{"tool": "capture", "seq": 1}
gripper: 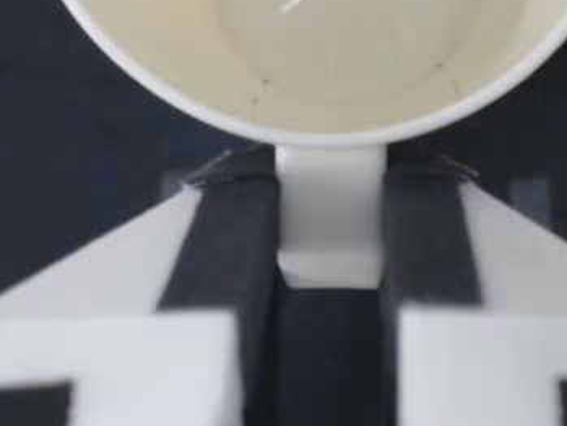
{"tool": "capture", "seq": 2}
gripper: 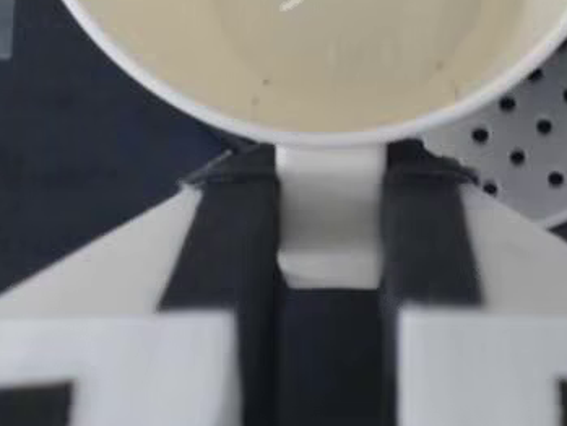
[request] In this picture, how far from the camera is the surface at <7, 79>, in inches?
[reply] Estimated at 10.5 inches.
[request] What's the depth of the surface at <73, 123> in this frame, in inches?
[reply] Maybe 10.4 inches.
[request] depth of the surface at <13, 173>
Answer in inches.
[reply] Maybe 10.4 inches.
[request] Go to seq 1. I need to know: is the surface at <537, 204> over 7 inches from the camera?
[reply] yes
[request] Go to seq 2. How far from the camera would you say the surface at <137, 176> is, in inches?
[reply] Approximately 10.3 inches.
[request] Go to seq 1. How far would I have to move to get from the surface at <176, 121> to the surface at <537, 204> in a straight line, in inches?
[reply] Close to 3.8 inches.
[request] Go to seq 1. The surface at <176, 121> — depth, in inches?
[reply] Looks like 10.7 inches.
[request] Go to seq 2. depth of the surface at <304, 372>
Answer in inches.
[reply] That's 10.0 inches.
